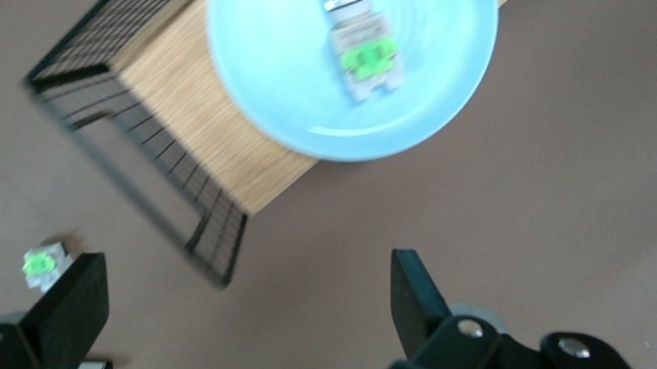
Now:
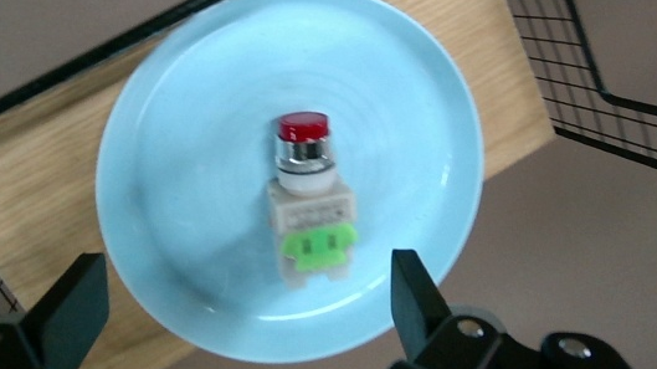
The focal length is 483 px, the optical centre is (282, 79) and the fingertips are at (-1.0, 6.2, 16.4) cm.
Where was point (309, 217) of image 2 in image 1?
[356, 36]
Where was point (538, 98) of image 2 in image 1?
out of view
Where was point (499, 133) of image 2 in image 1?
out of view
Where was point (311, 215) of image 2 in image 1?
[357, 35]
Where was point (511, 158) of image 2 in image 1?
out of view
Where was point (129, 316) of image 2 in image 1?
[258, 147]
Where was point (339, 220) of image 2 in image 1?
[380, 35]
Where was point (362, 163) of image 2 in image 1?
[398, 2]
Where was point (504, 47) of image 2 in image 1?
out of view
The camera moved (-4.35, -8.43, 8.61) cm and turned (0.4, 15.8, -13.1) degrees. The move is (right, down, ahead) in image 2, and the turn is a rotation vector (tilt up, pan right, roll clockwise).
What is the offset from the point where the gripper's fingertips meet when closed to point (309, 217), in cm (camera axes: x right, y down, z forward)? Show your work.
Match in image 1: (356, 36)
Lens distortion: small
With the camera's turn undone = (356, 36) rotated by (-0.4, -15.8, 13.1) degrees = (231, 42)
Shift in y = 42 − 217 = -175 px
Pixels from centre = 42 − 79 = -37 px
Depth = (focal length × move down − pixels from centre × move ahead) / shift = (483 × (-8.43) − (-37) × 8.61) / (-175) = (-4071.69 − (-318.57)) / (-175) = -3753.12 / (-175) = 21.4 cm
Right of the camera = (x − centre x) × depth / focal length = (309 − 282) × 21.4 / 483 = 1.2 cm
Down from the camera = (y − centre y) × depth / focal length = (217 − 79) × 21.4 / 483 = 6.1 cm
Offset = (right, down, depth) − fingertips = (1.2, 6.1, 21.4) − (-1.0, 6.2, 16.4) = (2.2, -0.1, 5.0) cm
Between the fingers? no
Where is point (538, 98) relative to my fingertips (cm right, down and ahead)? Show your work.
Match in image 1: out of view, so can't triangulate
Depth by eye ≈ 26.8 cm
Right of the camera ≈ 14.4 cm
Down from the camera ≈ 1.1 cm
Offset = (right, down, depth) − fingertips = (14.4, 1.1, 26.8) − (-1.0, 6.2, 16.4) = (15.4, -5.1, 10.4) cm
Between the fingers? no
